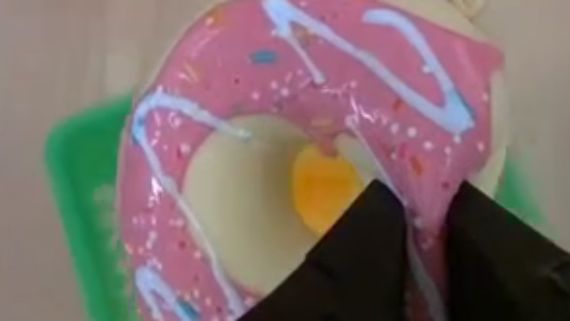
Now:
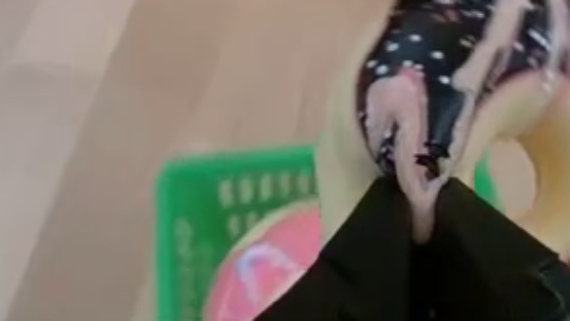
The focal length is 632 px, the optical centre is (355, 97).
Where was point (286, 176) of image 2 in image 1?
hidden
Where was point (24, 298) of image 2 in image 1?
out of view
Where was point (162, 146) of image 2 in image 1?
[78, 64]
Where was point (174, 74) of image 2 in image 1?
out of view
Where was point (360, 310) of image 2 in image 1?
on the gripper
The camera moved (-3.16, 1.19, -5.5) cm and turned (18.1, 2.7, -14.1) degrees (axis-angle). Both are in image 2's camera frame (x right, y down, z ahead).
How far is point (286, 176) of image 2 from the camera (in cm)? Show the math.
Same point in image 1: hidden, so can't triangulate
Depth ~ 22.5 cm
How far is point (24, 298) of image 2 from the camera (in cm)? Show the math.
Same point in image 1: out of view, so can't triangulate
Depth ~ 24.7 cm
